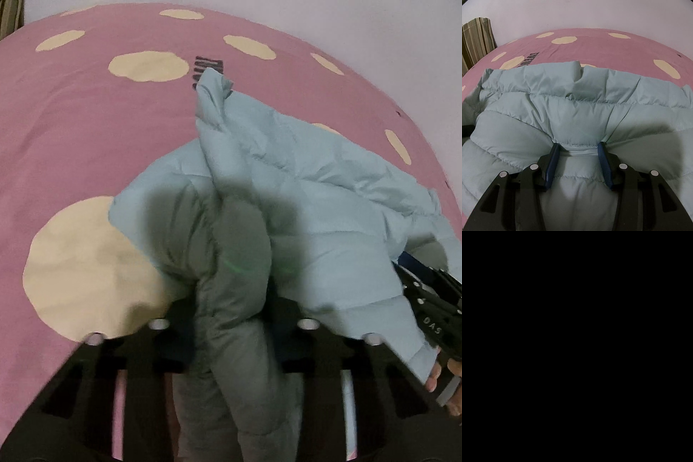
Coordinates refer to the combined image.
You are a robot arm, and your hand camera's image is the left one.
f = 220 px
Report the depth value at the jacket @ x=291, y=212.
Answer:
0.140 m
From where this photo was taken, how far away is the point at x=123, y=166?
Answer:
0.146 m
Checking: how far is the pink bedsheet @ x=57, y=142 from my camera right now?
Answer:
0.133 m
From the camera's point of view, is the point at x=327, y=319 or the point at x=74, y=86 farther away?
Answer:
The point at x=74, y=86
Need the closer of the point at x=113, y=349 and the point at x=124, y=62 to the camera.
Answer:
The point at x=113, y=349
